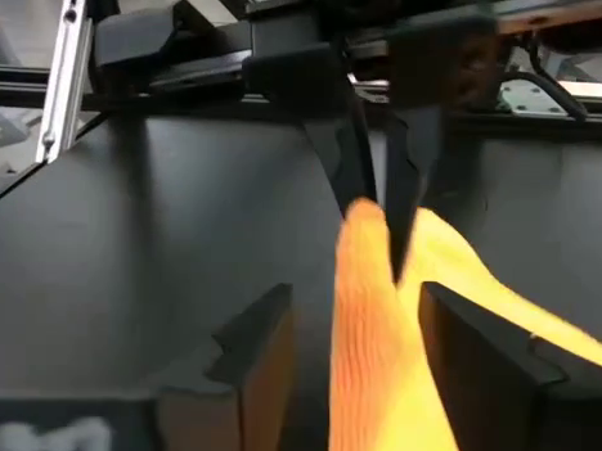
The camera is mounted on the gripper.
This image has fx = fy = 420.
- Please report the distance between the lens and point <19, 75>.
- I'd estimate 0.457 m.
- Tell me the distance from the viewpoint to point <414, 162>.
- Maybe 0.133 m.
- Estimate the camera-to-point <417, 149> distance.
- The depth is 0.133 m.
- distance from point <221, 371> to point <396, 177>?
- The distance is about 0.092 m.
